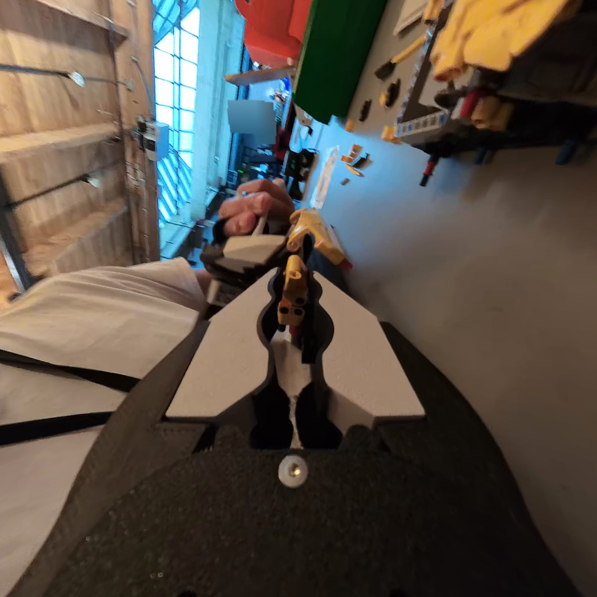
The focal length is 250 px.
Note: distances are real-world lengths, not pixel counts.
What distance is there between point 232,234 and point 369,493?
194mm

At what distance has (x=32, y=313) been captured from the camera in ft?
0.990

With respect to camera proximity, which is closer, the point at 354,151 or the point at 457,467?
the point at 457,467

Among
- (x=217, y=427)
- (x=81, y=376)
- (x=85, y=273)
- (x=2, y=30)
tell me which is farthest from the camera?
(x=2, y=30)

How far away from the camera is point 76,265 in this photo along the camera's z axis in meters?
3.939

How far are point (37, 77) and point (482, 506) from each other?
4762 millimetres

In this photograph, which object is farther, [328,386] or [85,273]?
[85,273]

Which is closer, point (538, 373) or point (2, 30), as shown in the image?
point (538, 373)

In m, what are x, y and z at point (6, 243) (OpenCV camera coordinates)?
(-2.798, -0.526, 2.401)

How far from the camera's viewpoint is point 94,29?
3346 mm

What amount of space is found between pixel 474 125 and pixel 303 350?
13.5cm

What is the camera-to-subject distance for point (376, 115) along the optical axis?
0.322 metres

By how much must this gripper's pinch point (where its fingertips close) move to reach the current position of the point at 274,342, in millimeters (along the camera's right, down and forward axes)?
(-38, 87, 255)

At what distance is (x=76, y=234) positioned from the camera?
143.27 inches

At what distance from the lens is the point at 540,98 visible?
93 mm

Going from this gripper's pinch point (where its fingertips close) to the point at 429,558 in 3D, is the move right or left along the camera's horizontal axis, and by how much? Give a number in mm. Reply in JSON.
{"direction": "right", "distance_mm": 21}

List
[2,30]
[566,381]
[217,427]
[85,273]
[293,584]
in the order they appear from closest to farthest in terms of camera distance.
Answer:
[293,584], [217,427], [566,381], [85,273], [2,30]

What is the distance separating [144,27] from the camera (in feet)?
12.320

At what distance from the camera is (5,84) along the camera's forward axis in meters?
2.511

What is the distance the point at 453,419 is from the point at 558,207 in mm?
108

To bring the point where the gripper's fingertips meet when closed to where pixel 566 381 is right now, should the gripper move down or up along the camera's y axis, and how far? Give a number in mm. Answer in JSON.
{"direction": "down", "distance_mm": 46}

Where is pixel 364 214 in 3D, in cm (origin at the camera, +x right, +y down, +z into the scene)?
(7.8, -9.9, 29.4)

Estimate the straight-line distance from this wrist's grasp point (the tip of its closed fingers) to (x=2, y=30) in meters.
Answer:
4.391

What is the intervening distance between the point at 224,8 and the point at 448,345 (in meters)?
7.658

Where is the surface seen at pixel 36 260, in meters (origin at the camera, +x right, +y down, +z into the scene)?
(-3.244, -0.476, 3.102)

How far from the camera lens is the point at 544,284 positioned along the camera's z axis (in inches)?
4.13

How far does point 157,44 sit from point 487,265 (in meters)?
7.333
